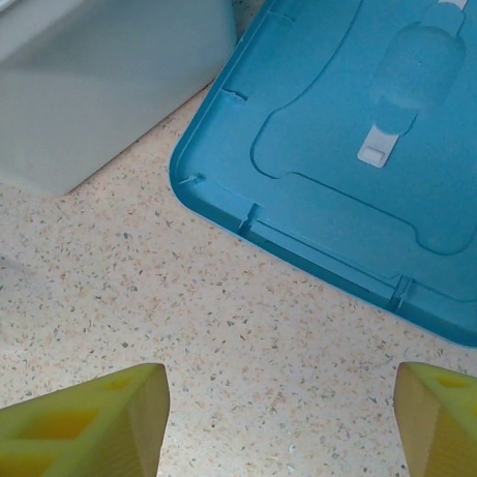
[INFO] lateral move to align with the blue lid: Right by 8 cm
[INFO] distance from camera to the blue lid: 27 cm
